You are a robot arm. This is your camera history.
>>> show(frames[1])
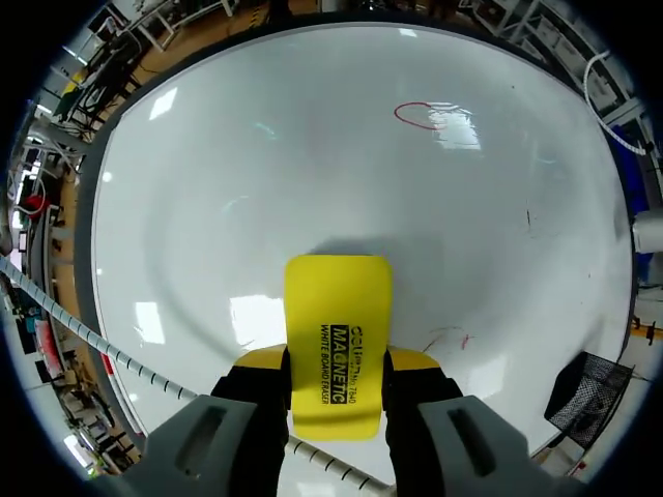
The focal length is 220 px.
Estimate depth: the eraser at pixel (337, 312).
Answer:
Looks like 88 mm.
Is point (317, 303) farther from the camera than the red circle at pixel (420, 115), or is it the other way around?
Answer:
The red circle at pixel (420, 115), by depth.
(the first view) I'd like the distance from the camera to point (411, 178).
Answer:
125 mm.
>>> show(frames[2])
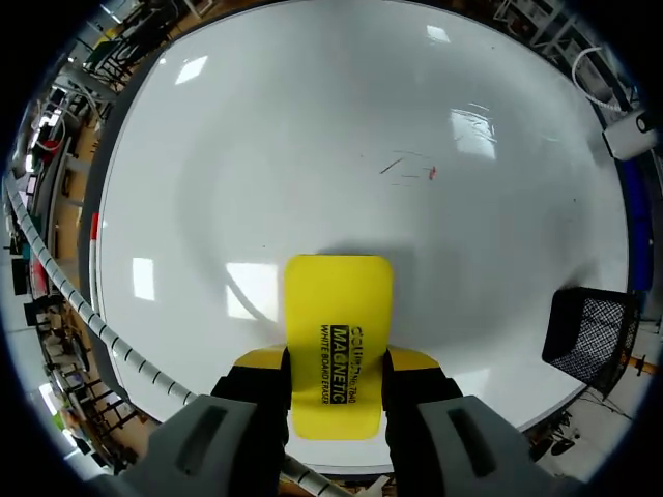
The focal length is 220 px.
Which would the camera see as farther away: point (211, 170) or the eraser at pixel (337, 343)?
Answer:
Point (211, 170) lies farther out.
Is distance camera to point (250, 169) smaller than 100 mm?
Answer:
No.
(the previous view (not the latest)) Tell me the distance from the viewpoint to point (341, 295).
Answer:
88 mm, roughly.
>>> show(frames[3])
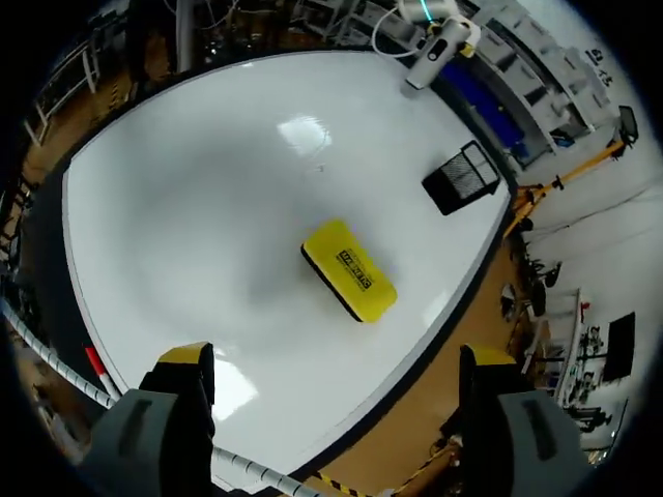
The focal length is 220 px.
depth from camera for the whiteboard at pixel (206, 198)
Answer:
Roughly 209 mm from the viewpoint.
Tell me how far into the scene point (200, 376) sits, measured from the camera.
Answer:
Around 61 mm.
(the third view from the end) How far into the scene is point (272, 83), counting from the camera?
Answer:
Looks like 133 mm.
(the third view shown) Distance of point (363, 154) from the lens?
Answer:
I'd say 296 mm.
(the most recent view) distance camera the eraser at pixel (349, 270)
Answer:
Its depth is about 217 mm.
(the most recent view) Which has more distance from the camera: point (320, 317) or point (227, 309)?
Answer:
The more distant is point (320, 317).
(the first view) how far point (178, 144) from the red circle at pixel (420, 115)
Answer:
Roughly 197 mm in a straight line.
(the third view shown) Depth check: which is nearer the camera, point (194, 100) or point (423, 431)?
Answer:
Point (194, 100), by the look of it.
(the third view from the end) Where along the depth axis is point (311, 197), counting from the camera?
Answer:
Point (311, 197) sits about 127 mm away.
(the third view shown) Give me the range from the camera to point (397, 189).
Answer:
Estimated at 300 mm.
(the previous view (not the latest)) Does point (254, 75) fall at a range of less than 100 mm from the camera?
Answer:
No.
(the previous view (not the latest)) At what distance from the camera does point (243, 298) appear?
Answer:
137 mm from the camera.
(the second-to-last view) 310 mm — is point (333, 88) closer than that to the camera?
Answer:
Yes.
